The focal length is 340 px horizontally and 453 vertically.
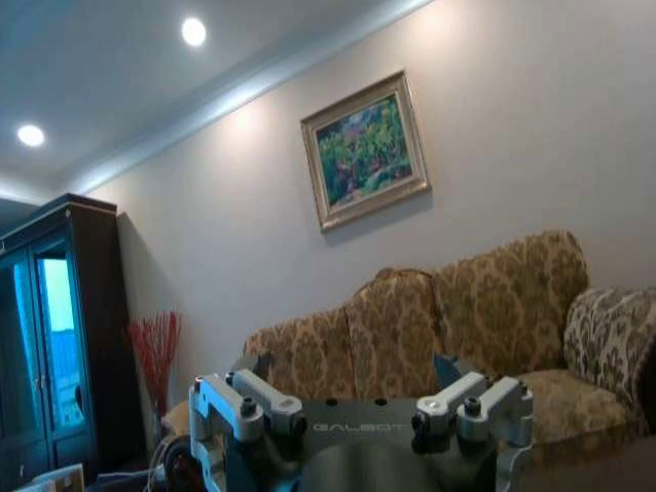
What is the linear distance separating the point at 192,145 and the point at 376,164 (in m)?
1.562

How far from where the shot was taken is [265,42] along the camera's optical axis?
251.1 cm

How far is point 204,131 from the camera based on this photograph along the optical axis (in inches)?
109.31

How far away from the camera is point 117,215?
299.8cm

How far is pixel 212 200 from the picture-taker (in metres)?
2.691

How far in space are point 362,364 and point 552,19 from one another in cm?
197.8

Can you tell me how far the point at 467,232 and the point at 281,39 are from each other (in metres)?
1.704

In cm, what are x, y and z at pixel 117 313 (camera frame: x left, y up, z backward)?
(172.5, -41.8, -272.1)

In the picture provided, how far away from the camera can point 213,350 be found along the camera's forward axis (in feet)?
8.397

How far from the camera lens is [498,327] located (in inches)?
67.12

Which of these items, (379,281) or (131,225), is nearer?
(379,281)

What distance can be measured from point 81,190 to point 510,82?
370.1 cm

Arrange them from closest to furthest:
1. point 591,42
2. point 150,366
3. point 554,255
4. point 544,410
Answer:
point 544,410 → point 554,255 → point 591,42 → point 150,366

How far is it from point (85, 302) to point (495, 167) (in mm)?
2987

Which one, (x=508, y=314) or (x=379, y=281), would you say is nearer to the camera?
(x=508, y=314)

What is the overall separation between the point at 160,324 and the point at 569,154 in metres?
3.027

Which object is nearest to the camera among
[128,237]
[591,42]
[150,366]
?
[591,42]

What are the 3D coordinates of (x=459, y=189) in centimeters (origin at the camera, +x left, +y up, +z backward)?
(-84.8, 27.4, -215.7)

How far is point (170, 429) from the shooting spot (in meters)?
2.087

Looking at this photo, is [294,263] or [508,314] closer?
[508,314]

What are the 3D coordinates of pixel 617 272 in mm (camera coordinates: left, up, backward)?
(-1649, -115, -1871)

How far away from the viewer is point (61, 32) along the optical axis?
6.743ft

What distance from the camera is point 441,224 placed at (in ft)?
7.133
